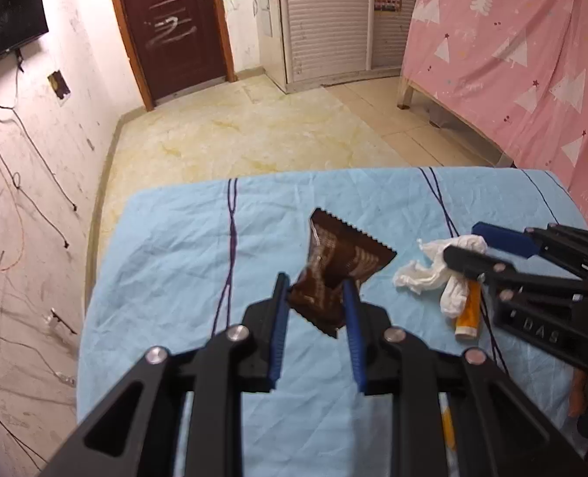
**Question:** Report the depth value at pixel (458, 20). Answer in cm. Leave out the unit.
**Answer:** 91.1

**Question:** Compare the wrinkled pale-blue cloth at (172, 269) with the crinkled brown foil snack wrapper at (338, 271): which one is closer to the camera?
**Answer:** crinkled brown foil snack wrapper

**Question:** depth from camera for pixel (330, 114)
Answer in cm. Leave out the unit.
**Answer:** 170.9

